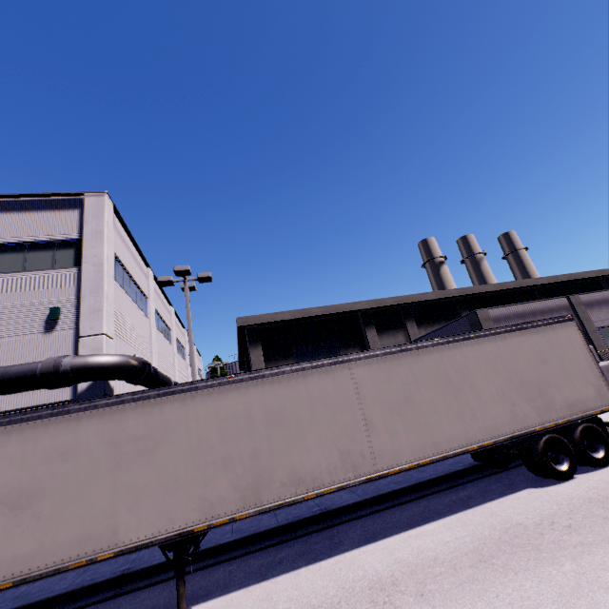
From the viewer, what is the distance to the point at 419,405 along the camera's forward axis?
7.54m

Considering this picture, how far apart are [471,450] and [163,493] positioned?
22.7ft

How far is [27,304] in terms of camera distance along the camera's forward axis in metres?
13.0

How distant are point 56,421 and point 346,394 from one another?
6.05 m

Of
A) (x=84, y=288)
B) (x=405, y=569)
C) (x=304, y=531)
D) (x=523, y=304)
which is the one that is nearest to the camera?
(x=405, y=569)

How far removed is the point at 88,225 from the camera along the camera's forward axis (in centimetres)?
1455

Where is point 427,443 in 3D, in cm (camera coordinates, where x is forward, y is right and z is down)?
(723, 293, 331)

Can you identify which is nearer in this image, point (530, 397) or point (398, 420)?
point (398, 420)

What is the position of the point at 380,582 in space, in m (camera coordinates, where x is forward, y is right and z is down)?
(5.15, 1.28, 4.71)

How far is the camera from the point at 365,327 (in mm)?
26516

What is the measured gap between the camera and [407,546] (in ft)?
20.1

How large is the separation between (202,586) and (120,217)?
17.4 metres

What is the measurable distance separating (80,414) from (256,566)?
16.4ft

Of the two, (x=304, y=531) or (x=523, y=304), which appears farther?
(x=523, y=304)

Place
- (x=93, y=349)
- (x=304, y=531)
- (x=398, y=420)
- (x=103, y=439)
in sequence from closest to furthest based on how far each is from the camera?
1. (x=103, y=439)
2. (x=398, y=420)
3. (x=304, y=531)
4. (x=93, y=349)

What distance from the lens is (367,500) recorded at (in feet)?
28.5

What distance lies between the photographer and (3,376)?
1059 centimetres

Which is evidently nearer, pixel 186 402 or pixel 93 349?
pixel 186 402

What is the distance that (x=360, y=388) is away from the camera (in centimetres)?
741

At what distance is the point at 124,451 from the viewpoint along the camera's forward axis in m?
6.04

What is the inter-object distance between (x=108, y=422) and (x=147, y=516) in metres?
1.93

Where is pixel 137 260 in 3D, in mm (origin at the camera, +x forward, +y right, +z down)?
(20344, -11157, -2956)

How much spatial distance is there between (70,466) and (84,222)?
12795 millimetres
